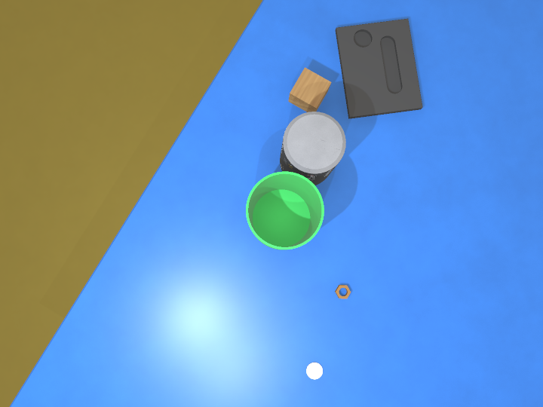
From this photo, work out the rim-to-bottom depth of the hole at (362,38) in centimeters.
0.7 cm
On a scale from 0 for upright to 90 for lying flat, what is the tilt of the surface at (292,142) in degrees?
90°
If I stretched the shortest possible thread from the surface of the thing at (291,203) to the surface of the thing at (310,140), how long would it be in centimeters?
0.5 cm
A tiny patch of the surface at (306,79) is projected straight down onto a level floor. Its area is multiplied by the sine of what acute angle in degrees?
90°
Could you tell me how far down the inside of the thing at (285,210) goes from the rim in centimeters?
11.9 cm
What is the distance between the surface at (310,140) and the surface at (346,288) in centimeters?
20.2 cm
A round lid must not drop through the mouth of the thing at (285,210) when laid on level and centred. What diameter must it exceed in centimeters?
7.5 cm
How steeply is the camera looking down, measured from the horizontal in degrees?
85°
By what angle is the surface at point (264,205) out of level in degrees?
0°
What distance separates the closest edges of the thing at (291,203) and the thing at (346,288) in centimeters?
7.0 cm
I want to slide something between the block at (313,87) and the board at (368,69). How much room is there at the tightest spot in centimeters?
2.1 cm
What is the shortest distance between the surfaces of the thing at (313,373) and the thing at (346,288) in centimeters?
8.2 cm
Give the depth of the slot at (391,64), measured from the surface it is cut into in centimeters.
0.6 cm
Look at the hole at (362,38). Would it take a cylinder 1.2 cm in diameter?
Yes
